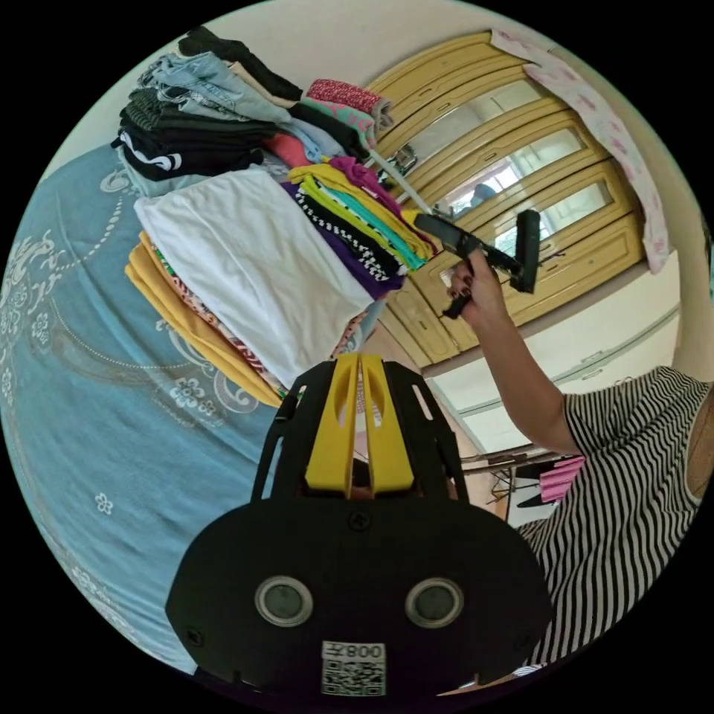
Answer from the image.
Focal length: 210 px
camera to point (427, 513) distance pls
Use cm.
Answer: 4.8 cm
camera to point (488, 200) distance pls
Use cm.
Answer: 106.4 cm
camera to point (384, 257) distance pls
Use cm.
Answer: 58.7 cm
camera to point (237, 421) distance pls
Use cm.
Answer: 31.1 cm
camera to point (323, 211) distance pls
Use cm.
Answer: 53.4 cm
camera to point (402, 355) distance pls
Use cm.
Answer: 220.2 cm
